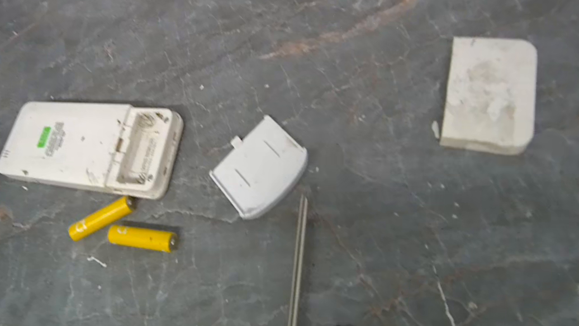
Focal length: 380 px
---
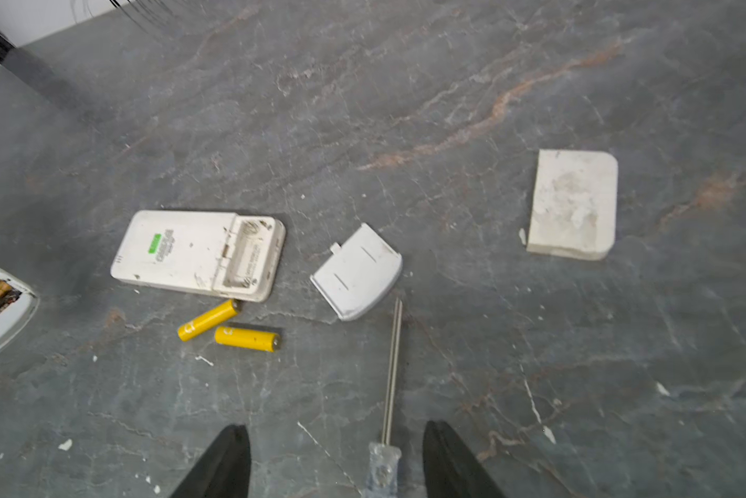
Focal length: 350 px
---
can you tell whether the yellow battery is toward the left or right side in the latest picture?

left

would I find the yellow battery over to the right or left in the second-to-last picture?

left

